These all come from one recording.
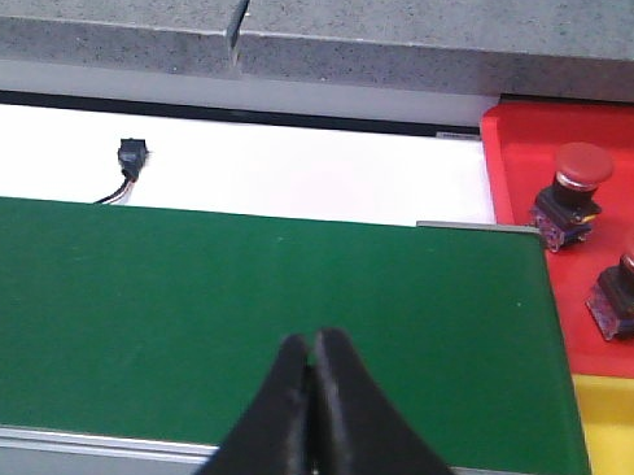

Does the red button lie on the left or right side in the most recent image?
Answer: right
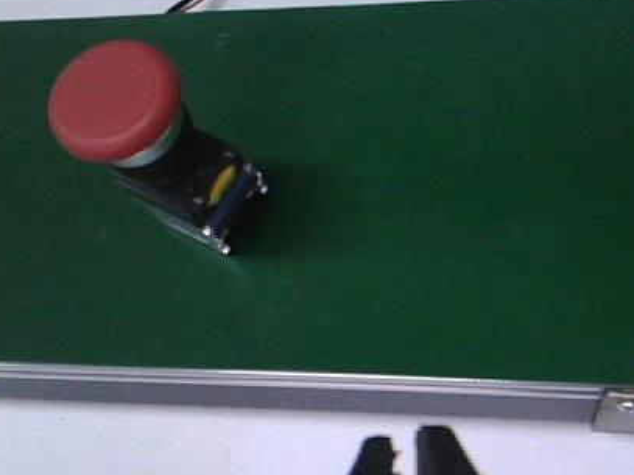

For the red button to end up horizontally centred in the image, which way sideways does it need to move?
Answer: right
